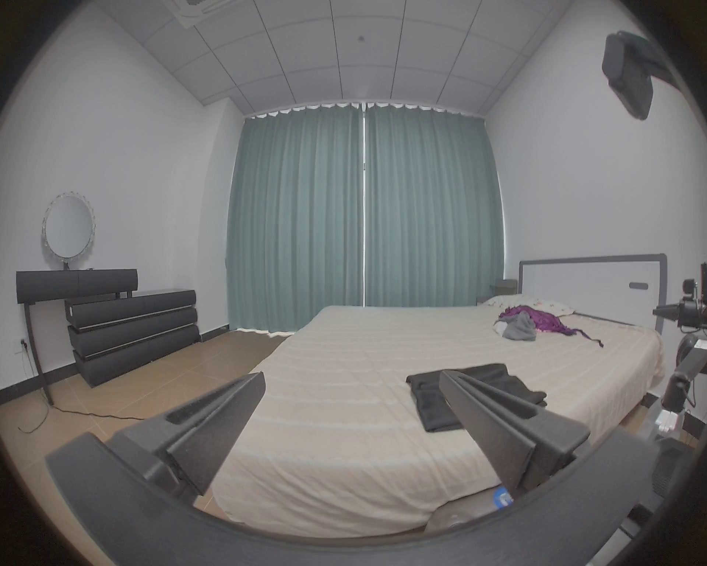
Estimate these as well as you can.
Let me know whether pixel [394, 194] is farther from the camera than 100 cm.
yep
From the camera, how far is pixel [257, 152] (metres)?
Maybe 1.965 m.
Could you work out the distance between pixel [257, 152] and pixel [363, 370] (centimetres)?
268.3 cm or so.
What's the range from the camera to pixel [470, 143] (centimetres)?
It's about 182.9 cm away.
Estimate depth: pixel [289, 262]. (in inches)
Close to 79.0 in.
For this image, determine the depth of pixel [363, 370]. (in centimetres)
Roughly 54.5 cm from the viewpoint.
